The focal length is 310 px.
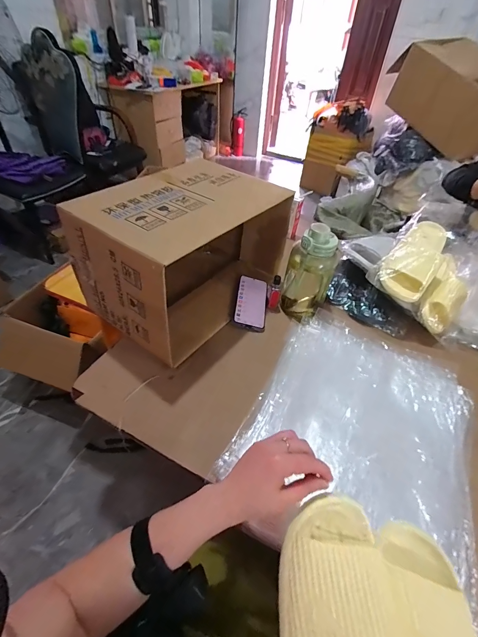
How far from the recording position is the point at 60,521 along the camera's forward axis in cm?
102.7

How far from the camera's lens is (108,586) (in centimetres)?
33.5

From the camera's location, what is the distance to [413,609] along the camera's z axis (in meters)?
0.308

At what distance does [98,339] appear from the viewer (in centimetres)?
110.7

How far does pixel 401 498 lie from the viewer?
0.455m

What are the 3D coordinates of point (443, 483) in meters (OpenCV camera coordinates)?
(0.309, 0.248, 0.462)

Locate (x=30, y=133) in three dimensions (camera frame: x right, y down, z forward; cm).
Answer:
(-150.8, -133.7, 221.6)

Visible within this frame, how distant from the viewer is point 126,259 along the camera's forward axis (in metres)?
0.515

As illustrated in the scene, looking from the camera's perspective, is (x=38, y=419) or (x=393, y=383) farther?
(x=38, y=419)

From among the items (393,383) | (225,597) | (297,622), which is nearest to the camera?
(297,622)

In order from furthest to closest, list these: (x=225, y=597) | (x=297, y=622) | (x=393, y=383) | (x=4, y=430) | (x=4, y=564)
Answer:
(x=4, y=430), (x=4, y=564), (x=393, y=383), (x=225, y=597), (x=297, y=622)

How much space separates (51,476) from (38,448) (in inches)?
5.49

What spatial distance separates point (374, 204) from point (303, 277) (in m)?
1.028

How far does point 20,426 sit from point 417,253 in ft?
4.955

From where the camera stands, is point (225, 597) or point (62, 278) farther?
point (62, 278)

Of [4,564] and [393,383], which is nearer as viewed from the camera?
[393,383]

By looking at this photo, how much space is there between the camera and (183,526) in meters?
0.357

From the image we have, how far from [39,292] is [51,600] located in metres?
1.121

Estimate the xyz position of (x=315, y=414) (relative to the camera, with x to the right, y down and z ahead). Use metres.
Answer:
(0.136, 0.169, 0.541)

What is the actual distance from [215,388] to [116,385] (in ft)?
0.683

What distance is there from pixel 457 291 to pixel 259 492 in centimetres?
65.9

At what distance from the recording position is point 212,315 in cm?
76.3

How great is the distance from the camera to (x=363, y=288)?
801mm
